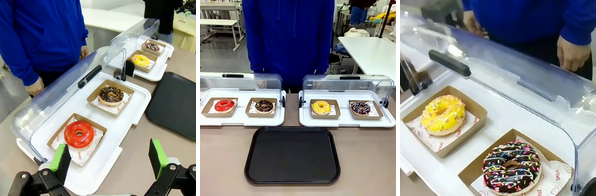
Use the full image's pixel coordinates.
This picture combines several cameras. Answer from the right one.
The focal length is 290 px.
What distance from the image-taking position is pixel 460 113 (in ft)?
1.81

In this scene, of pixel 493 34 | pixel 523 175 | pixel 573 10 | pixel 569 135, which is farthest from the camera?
pixel 493 34

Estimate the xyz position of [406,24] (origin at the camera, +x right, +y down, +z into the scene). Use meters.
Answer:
(-0.200, -0.162, 0.590)

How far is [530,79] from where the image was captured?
36.6cm

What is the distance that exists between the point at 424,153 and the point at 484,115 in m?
0.14

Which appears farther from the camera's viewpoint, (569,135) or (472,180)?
(472,180)

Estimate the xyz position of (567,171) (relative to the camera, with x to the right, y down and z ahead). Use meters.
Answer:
(0.108, 0.112, 0.420)

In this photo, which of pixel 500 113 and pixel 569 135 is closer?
pixel 569 135

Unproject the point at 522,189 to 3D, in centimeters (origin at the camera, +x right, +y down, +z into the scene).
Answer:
(3.6, 13.6, 41.0)

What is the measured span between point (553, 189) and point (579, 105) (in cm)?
16.0

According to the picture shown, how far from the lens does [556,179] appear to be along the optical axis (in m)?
0.42

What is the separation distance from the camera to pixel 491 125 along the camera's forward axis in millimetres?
553

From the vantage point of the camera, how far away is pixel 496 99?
23.89 inches

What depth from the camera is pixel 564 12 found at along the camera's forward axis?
2.296ft

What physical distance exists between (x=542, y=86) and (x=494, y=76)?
64mm

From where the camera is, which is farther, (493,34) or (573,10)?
(493,34)

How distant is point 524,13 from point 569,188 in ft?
1.59

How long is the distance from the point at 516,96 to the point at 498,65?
82 millimetres

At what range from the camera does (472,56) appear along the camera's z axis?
428 mm

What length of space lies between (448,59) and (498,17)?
421 millimetres

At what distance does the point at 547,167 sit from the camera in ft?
1.45

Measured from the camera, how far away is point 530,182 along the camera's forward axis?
16.32 inches

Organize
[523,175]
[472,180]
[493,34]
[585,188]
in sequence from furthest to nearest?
[493,34] > [472,180] > [523,175] > [585,188]
